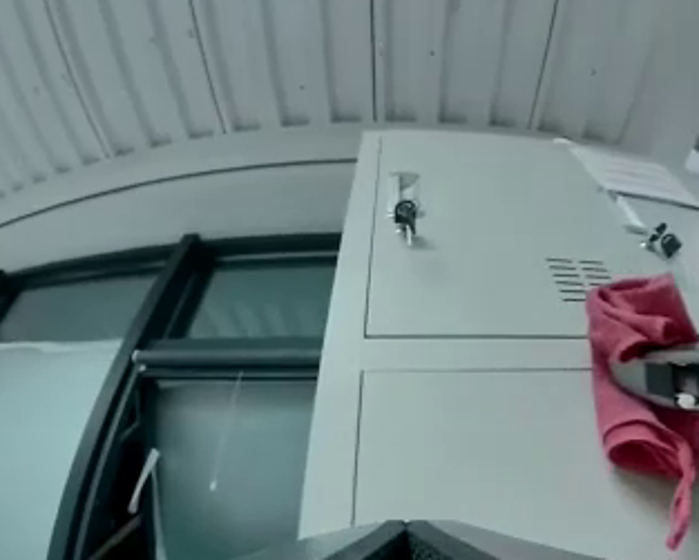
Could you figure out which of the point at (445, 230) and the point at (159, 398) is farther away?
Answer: The point at (159, 398)
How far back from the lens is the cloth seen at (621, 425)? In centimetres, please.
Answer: About 15 centimetres
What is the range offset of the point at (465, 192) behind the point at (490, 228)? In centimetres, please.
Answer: About 6 centimetres
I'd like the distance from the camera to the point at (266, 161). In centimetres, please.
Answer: About 149 centimetres
